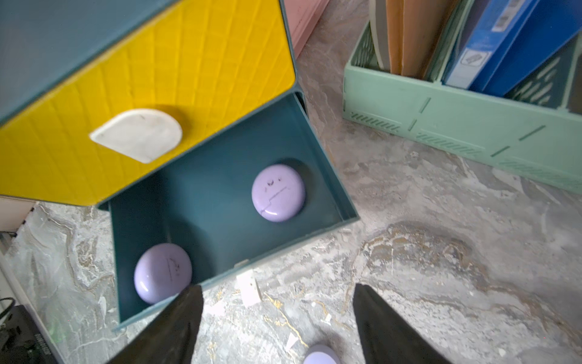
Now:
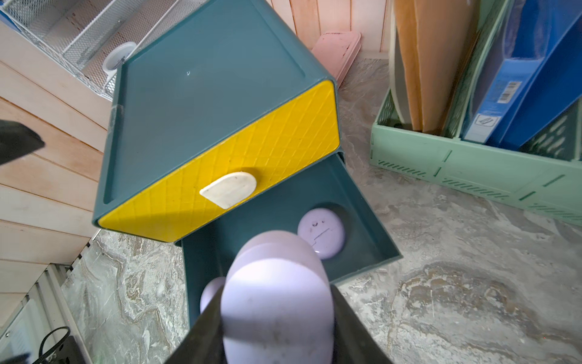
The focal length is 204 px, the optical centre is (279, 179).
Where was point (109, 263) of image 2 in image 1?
[57, 229]
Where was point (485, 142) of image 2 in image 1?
[467, 88]
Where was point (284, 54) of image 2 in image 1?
out of view
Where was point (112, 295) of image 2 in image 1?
[63, 262]
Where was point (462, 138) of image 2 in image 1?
[443, 83]
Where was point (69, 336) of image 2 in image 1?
[15, 306]
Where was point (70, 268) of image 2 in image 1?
[14, 236]
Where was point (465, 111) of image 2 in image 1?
[451, 49]
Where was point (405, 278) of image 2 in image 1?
[368, 238]
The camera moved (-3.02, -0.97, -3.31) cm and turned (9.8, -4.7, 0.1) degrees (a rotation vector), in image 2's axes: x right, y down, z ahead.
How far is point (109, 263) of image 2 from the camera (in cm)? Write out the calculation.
In image 1: (57, 229)
Lens distortion: small
Corrected for the turn = (57, 229) rotated by (-9.8, 4.7, -0.1) degrees = (80, 262)
Disparity in x = 80 - 109 = -29 px
Pixels from centre = 80 - 279 = -199 px
Depth = (focal length * move right - pixels from centre * move ahead) / disparity = (204 * (-3.02) - (-199) * (-3.31)) / (-29) = (-616.08 - 658.69) / (-29) = -1274.77 / (-29) = 44.0 cm
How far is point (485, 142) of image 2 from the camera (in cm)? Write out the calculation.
In image 1: (467, 88)
Lens distortion: small, but non-square pixels can throw off triangulation
Estimated depth ~ 21.3 cm
